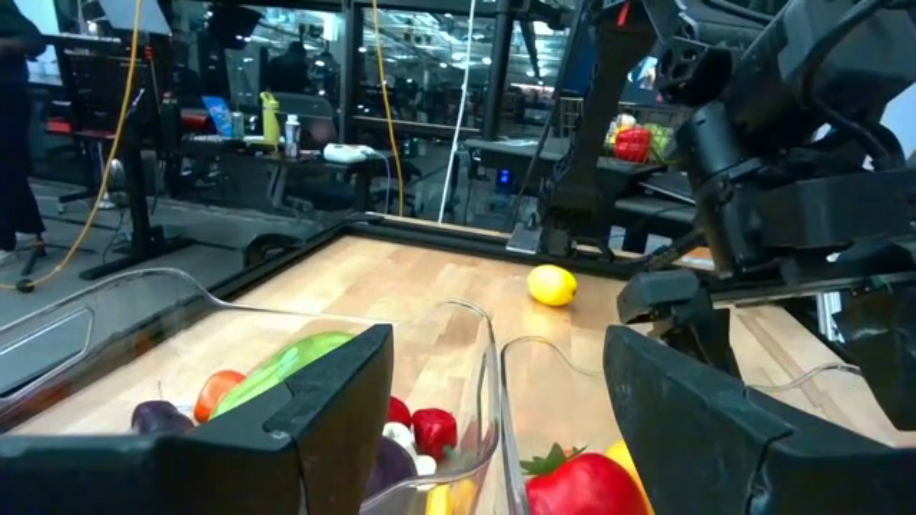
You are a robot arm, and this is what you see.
Viewing this photo on a small screen that starts at the top and scrolls down, which of the red pepper @ (434,421) or the lemon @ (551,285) comes into view last? Answer: the red pepper
Pulled directly away from the camera, would the red pepper @ (434,421) lead the way ahead of the lemon? Answer: no
If a photographer sorted just the red pepper @ (434,421) and the lemon into near and far layers, would the lemon go in the background or the foreground? Answer: the background
